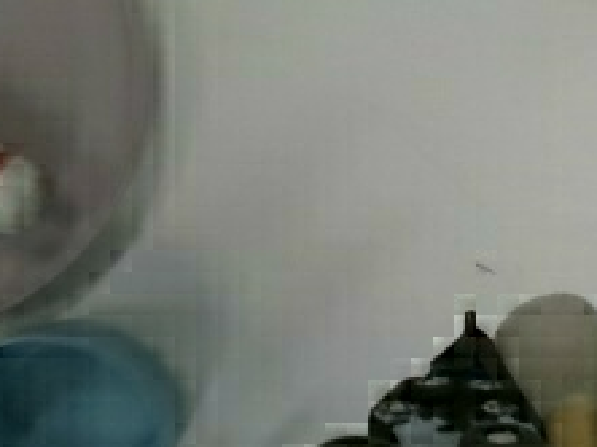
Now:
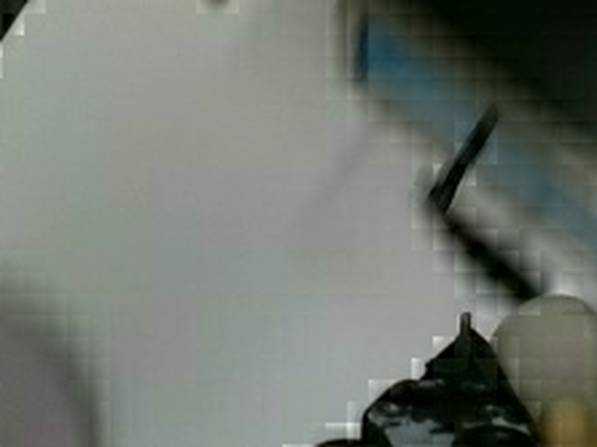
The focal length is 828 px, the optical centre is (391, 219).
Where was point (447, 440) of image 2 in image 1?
on the gripper
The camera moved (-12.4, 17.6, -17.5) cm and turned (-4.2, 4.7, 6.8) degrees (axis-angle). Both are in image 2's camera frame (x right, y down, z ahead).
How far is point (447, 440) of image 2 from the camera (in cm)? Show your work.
In image 1: it moves with the camera, so can't triangulate
Depth by eye ≈ 11.5 cm
